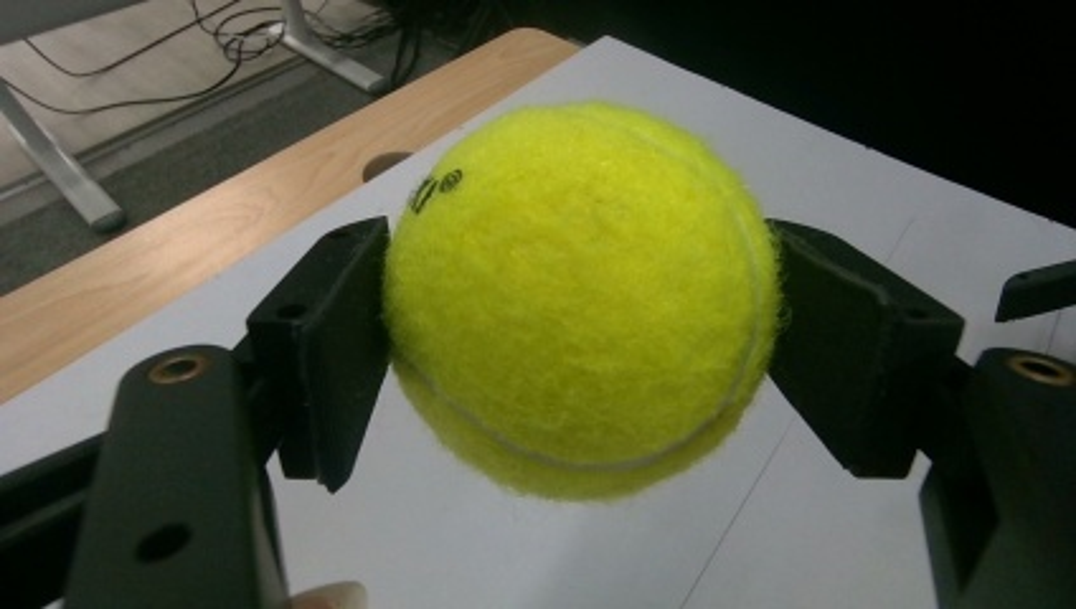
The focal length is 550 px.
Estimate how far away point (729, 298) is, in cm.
8.5
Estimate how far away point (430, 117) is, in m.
0.463
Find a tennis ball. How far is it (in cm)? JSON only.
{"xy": [579, 265], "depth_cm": 8.2}
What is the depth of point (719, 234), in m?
0.085
